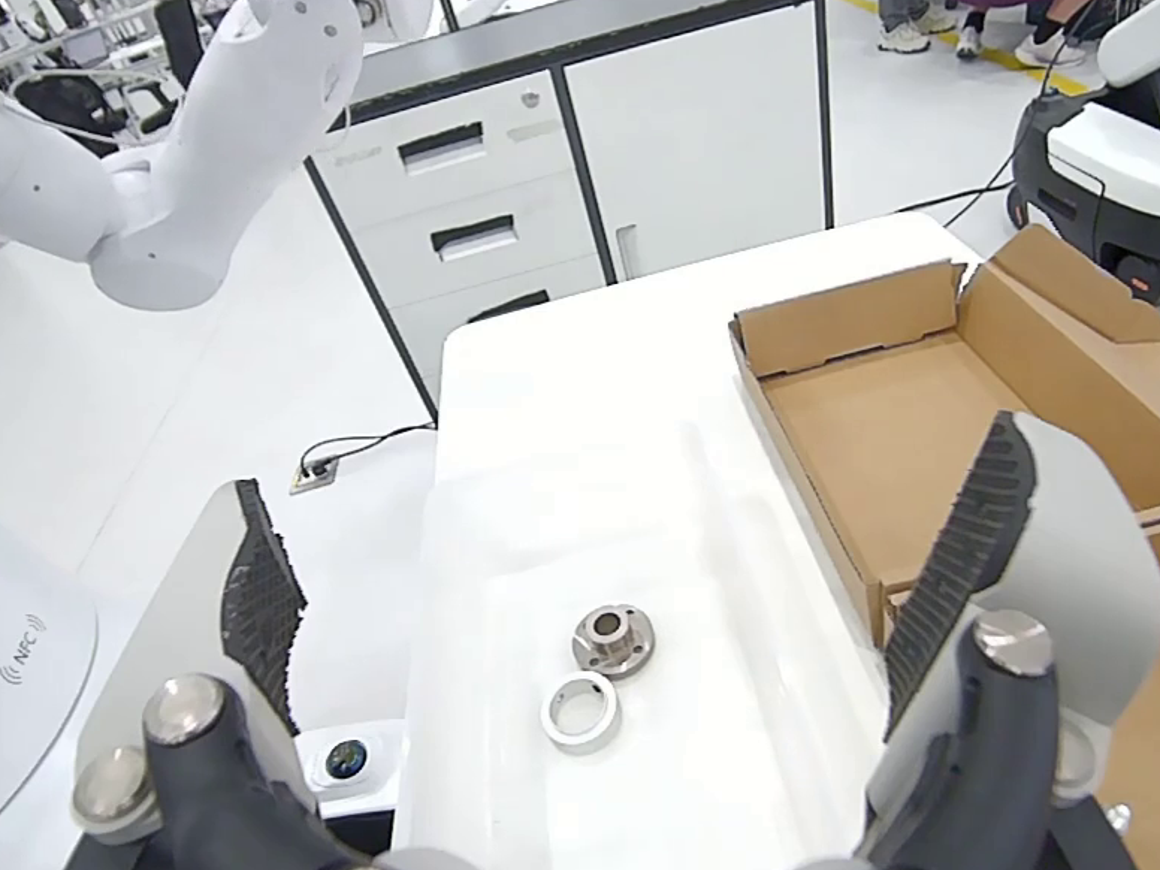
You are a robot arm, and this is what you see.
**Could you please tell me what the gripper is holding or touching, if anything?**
The gripper's fingers are open and it isn't holding anything.

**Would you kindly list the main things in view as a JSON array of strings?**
["flanged metal part", "white ring", "open cardboard box", "white table", "cabinet with drawers", "white robot arm", "gripper fingers", "floor power socket with black cables", "people's feet"]

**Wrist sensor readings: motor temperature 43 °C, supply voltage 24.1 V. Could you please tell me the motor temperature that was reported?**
The reported motor temperature is 43 °C.

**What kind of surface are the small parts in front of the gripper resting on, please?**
A white tabletop

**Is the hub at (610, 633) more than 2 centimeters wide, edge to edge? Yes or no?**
yes

